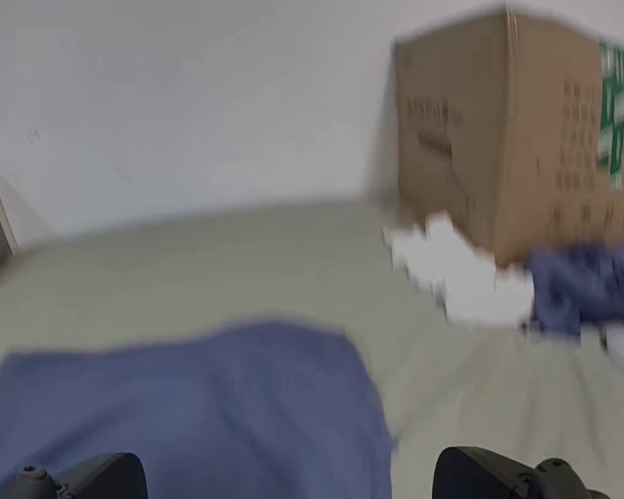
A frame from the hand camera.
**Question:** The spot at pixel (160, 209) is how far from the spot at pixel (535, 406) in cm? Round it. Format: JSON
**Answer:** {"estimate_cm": 117}

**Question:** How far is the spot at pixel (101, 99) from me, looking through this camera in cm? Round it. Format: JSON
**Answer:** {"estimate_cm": 96}

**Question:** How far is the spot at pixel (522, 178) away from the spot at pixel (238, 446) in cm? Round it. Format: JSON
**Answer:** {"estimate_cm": 62}

